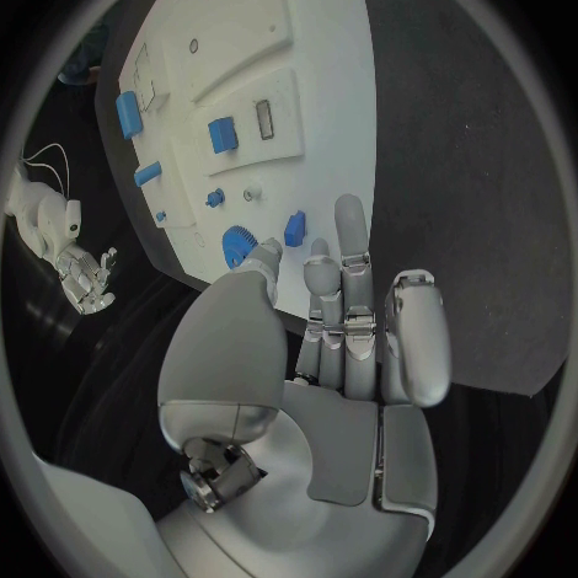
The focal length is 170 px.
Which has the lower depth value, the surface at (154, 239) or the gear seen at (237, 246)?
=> gear seen at (237, 246)
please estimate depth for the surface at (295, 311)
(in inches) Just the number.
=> 9.6
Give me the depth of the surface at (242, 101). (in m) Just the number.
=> 0.104
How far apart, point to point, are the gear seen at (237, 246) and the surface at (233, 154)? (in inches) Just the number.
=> 3.4
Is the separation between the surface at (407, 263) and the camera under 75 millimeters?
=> no
